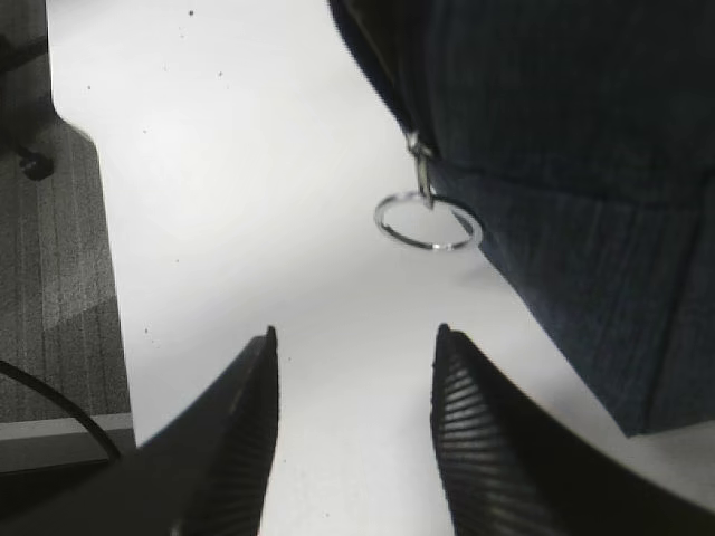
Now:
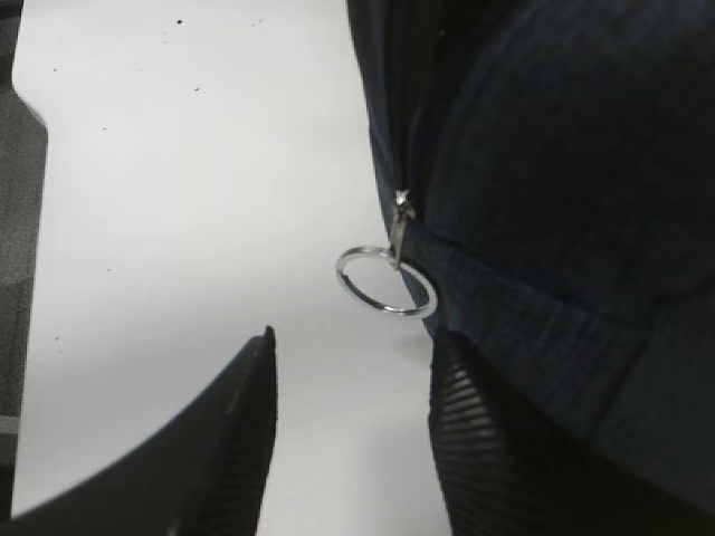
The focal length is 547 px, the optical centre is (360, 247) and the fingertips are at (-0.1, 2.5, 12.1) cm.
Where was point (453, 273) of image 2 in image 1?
[485, 198]
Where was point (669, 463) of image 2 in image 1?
out of view
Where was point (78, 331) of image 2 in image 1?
[164, 320]
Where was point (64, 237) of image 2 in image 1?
[134, 241]
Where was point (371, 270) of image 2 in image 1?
[407, 215]
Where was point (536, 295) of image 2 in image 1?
[573, 200]
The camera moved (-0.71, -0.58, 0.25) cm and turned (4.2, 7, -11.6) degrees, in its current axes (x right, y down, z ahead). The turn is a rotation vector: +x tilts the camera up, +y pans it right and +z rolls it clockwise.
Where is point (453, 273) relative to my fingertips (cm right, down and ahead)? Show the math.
Same point in image 1: (485, 198)
Lens distortion: small
Corrected for the turn = (485, 198) rotated by (-4.2, -7, 11.6) degrees = (420, 257)
Parallax in x = 420 - 453 = -33 px
Pixels from centre = 420 - 360 = 60 px
Depth = (focal length * move right - pixels from centre * move ahead) / parallax = (547 * (-0.71) - 60 * 0.25) / (-33) = (-388.37 - 15) / (-33) = -403.37 / (-33) = 12.2 cm
Right of the camera = (x - centre x) * depth / focal length = (453 - 360) * 12.2 / 547 = 2.1 cm
Down from the camera = (y - centre y) * depth / focal length = (273 - 247) * 12.2 / 547 = 0.6 cm
From the fingertips = (right, down, depth) - fingertips = (2.1, 0.6, 12.2) - (-0.1, 2.5, 12.1) = (2.2, -1.9, 0.1) cm
Between the fingers? maybe
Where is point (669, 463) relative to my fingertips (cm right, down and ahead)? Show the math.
Same point in image 1: out of view, so can't triangulate
Depth by eye ≈ 12.9 cm
Right of the camera = (x - centre x) * depth / focal length = (669 - 360) * 12.9 / 547 = 7.3 cm
Down from the camera = (y - centre y) * depth / focal length = (463 - 247) * 12.9 / 547 = 5.1 cm
From the fingertips = (right, down, depth) - fingertips = (7.3, 5.1, 12.9) - (-0.1, 2.5, 12.1) = (7.4, 2.6, 0.8) cm
Between the fingers? no
